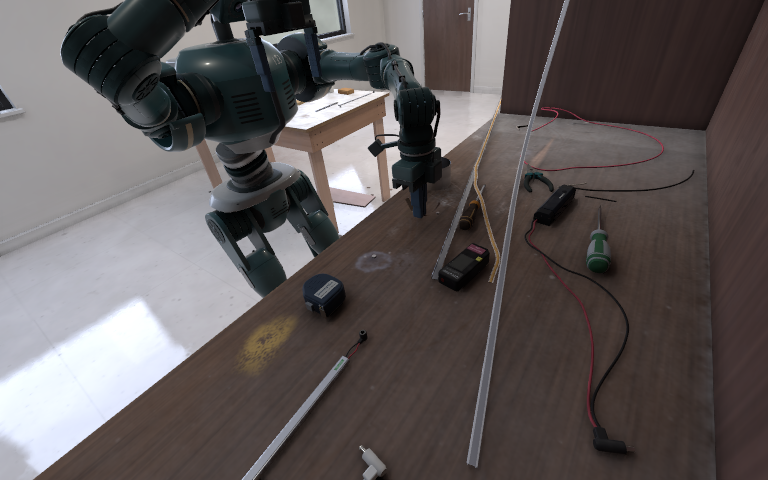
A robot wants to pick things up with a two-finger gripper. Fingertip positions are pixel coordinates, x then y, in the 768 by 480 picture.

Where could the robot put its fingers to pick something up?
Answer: [[542, 201], [573, 210]]

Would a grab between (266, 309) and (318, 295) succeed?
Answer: No

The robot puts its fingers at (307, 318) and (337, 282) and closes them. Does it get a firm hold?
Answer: Yes

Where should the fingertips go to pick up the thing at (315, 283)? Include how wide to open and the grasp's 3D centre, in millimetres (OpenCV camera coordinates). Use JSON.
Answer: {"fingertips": [[300, 306], [350, 290]], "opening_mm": 86, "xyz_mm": [-96, 97, 565]}

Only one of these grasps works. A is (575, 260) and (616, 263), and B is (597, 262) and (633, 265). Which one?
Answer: A

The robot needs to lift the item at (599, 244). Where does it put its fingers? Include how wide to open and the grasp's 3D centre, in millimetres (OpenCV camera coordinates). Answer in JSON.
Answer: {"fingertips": [[579, 251], [614, 258]], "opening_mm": 52, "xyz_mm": [363, 26, 586]}

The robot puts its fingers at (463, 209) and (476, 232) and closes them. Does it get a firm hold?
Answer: Yes

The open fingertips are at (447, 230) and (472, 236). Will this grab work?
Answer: No

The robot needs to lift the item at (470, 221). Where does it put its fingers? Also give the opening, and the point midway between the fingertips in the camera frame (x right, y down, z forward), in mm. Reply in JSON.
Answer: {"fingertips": [[453, 216], [486, 222]], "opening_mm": 70, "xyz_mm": [179, -43, 715]}

